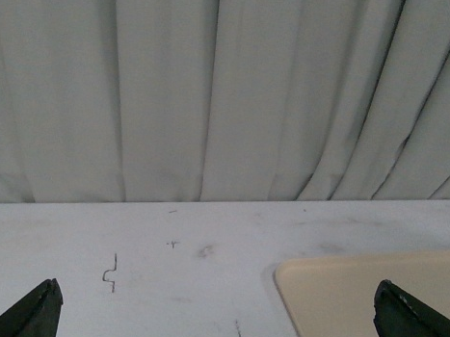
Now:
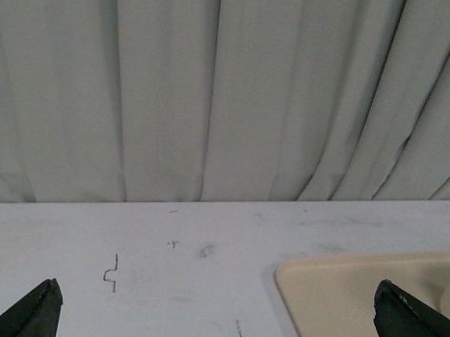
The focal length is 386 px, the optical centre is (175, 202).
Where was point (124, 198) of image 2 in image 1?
[124, 198]
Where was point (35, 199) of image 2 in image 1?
[34, 200]
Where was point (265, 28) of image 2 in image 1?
[264, 27]
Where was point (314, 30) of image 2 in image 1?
[313, 29]
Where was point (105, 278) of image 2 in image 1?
[104, 279]
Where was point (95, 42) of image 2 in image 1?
[94, 42]
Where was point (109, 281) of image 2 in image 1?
[108, 281]
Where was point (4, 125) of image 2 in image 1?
[3, 126]
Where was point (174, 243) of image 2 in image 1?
[174, 243]
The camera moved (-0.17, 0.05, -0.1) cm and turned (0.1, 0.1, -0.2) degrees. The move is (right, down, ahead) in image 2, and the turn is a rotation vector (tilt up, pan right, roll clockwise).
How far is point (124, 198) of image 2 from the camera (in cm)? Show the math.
In image 1: (124, 198)
Lens distortion: small
Corrected for the turn = (124, 198) rotated by (-0.1, -0.1, 0.2) degrees = (123, 198)
Disparity in x = 123 − 124 = -1 px, too small to triangulate
Depth by eye ≈ 61.3 cm
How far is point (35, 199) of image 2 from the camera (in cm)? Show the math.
In image 1: (34, 200)
Lens distortion: small
Corrected for the turn = (34, 200) rotated by (-0.1, -0.1, 0.2) degrees = (33, 200)
Disparity in x = 33 − 35 = -2 px, too small to triangulate
Depth by eye ≈ 61.0 cm
